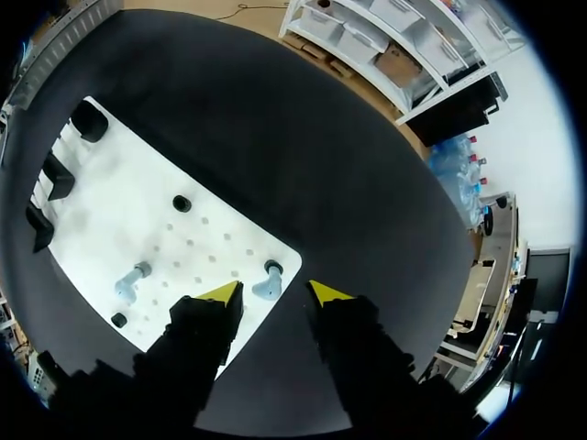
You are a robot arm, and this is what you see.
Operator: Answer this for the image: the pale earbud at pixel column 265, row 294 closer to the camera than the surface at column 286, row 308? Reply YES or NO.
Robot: YES
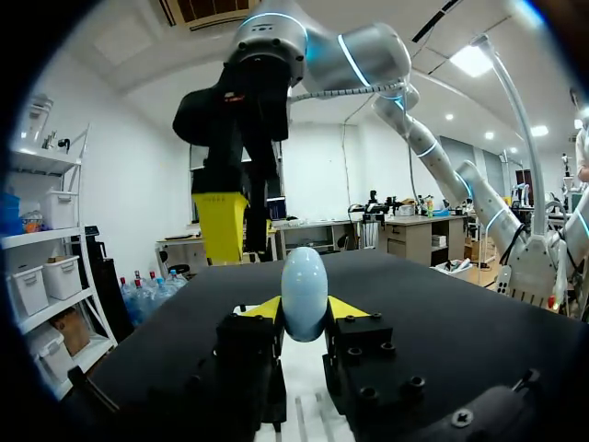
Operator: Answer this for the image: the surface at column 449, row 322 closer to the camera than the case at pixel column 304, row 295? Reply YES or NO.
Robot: NO
